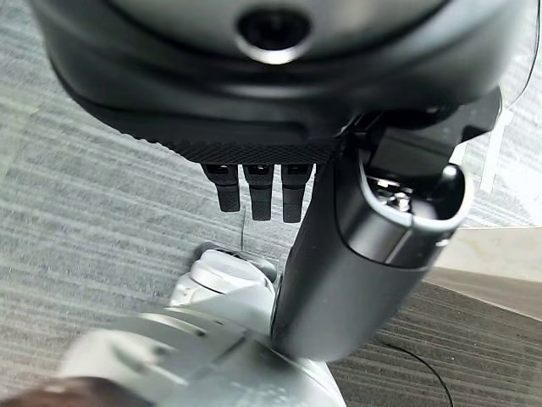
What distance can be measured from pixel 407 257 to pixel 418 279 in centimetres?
1.1

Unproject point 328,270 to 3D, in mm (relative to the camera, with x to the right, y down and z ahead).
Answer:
(13, 16, 72)

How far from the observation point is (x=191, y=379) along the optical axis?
0.104 metres

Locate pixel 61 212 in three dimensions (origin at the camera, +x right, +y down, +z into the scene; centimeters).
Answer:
(-45.4, -0.2, 52.4)

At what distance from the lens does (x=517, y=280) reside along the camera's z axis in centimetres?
24.9

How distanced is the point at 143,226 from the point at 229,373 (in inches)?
20.69

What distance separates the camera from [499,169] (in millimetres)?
749

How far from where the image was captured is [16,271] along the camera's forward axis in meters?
0.508

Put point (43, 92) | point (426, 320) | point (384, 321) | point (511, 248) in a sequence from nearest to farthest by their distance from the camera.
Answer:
1. point (384, 321)
2. point (511, 248)
3. point (43, 92)
4. point (426, 320)

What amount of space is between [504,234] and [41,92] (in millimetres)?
814

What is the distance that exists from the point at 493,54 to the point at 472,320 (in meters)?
0.869

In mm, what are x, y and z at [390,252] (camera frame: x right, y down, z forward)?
(26, 9, 62)

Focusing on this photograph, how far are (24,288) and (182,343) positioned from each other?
0.614 meters

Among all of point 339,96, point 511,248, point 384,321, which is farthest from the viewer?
point 511,248

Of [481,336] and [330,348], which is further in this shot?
[481,336]

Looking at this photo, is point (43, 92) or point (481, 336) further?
point (481, 336)

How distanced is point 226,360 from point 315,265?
8.0 centimetres

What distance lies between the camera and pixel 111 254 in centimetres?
54.3

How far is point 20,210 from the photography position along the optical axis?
1.670 feet

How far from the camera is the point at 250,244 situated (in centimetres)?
60.2

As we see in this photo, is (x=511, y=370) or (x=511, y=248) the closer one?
(x=511, y=248)

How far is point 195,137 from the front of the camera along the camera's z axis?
63mm

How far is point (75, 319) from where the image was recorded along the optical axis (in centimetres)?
53.1
